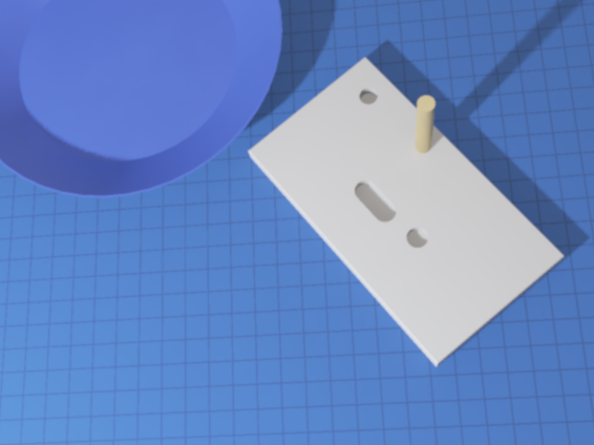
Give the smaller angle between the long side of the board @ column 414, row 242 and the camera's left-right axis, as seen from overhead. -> 51 degrees
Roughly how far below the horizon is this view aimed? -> 72 degrees
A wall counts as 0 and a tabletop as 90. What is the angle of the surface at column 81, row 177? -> 54 degrees
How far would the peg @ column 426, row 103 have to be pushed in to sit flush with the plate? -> 6 cm
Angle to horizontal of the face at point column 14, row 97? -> 36 degrees
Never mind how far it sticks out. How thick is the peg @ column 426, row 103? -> 1 cm
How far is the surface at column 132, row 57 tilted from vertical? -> 90 degrees
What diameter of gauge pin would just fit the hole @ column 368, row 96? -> 1 cm
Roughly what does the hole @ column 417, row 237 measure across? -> 1 cm
